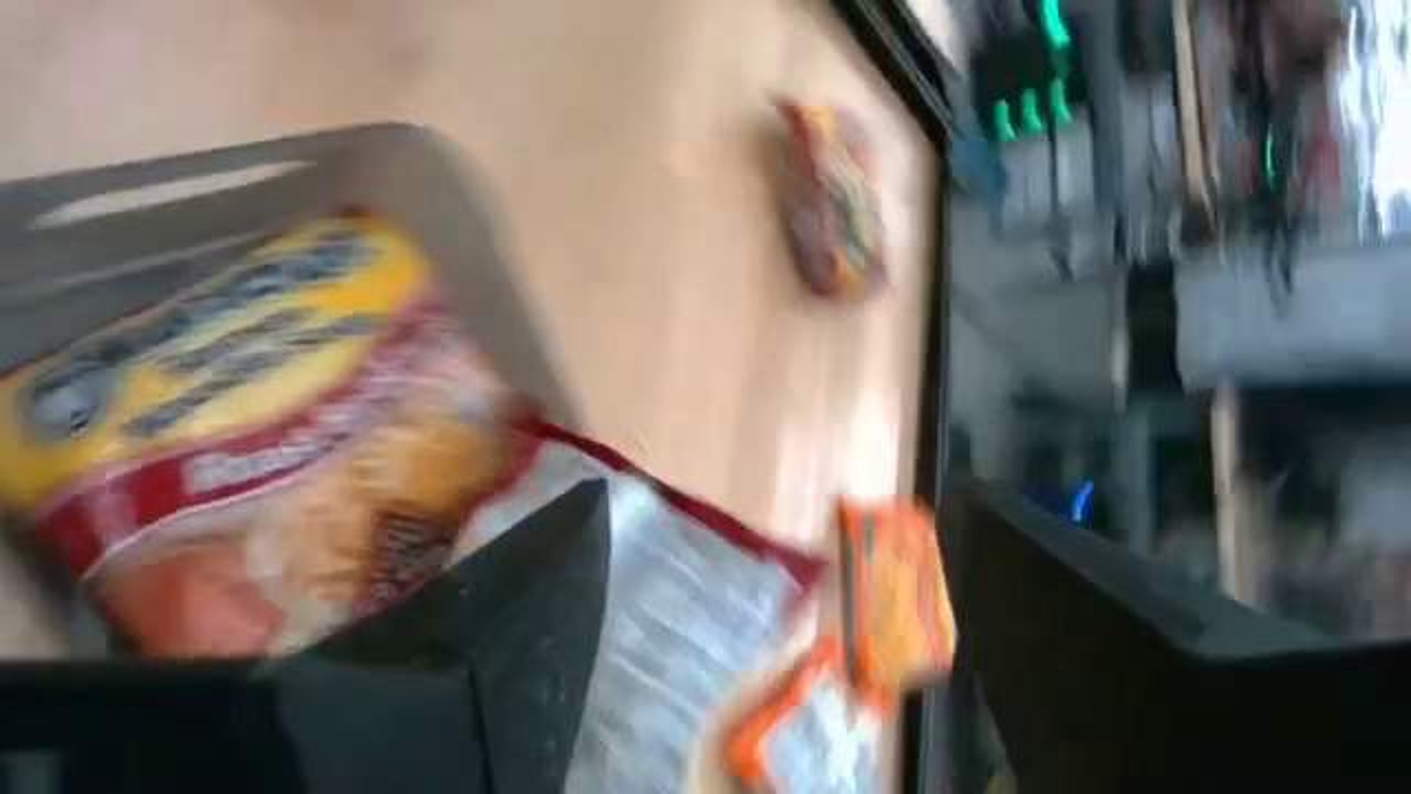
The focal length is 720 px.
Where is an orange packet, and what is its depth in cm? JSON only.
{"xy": [898, 620], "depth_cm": 49.7}
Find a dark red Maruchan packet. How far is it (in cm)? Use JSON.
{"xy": [830, 199], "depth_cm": 47.4}
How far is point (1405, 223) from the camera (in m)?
2.65
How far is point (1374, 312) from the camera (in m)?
2.69
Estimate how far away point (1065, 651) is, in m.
0.07
